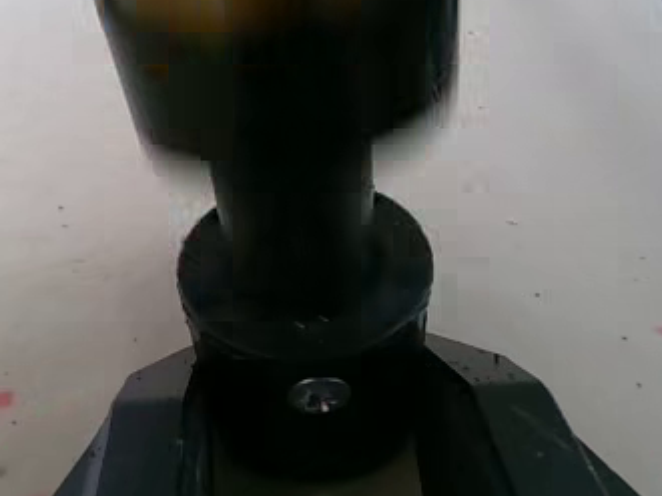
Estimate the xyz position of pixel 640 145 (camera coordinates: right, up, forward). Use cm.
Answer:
(5.7, 1.9, 15.4)

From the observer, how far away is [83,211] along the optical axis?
0.128 metres

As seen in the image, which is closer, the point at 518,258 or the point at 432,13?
the point at 432,13

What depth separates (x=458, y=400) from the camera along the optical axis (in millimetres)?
81

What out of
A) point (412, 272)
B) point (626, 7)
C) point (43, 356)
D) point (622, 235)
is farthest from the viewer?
point (626, 7)

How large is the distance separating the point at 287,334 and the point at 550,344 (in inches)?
2.03

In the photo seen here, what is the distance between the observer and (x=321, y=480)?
0.096 m

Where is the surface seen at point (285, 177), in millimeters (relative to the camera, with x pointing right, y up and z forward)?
(-4, 6, 68)

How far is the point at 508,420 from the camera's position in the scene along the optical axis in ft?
0.244

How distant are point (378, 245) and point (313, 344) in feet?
0.044

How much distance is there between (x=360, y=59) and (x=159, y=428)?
3.9 cm

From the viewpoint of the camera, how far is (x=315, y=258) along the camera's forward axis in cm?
7.6

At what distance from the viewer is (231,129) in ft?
0.208

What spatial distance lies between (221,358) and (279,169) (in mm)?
25

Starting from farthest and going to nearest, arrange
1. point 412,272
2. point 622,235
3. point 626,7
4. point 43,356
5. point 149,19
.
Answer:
point 626,7 > point 622,235 > point 43,356 > point 412,272 > point 149,19

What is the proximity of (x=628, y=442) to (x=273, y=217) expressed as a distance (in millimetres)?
62

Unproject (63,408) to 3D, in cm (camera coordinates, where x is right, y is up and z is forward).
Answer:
(-3.6, -2.1, 10.1)

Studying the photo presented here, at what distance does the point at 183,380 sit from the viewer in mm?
83

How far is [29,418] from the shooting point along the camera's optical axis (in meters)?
0.099

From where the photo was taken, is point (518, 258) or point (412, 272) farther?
point (518, 258)

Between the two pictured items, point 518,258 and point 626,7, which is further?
point 626,7

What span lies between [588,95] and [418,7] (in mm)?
112

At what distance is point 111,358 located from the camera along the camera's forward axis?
107 millimetres
